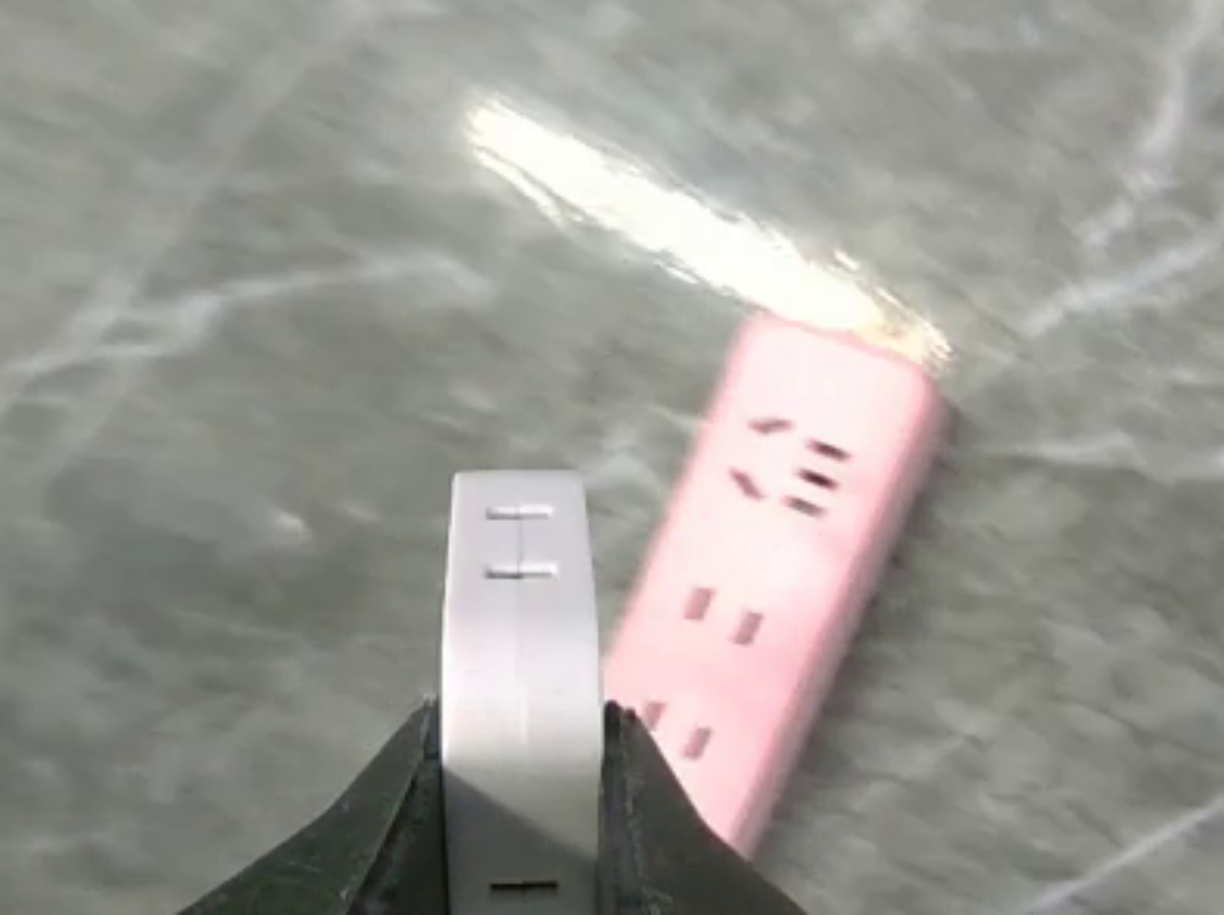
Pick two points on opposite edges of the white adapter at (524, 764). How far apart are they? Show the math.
Real span ≈ 1.5 cm
Endpoints: (443, 764), (599, 764)
Apparent span = 599 - 443 = 156 px
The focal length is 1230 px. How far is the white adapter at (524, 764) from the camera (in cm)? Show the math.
Distance from the camera = focal length × real span / apparent span = 1230 × 1.5 / 156 = 11.8 cm
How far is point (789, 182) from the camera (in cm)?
29.0
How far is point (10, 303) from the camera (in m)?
0.376
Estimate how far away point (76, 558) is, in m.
0.370
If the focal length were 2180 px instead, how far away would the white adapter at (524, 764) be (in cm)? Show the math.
Distance from the camera = focal length × real span / apparent span = 2180 × 1.5 / 156 = 21.0 cm
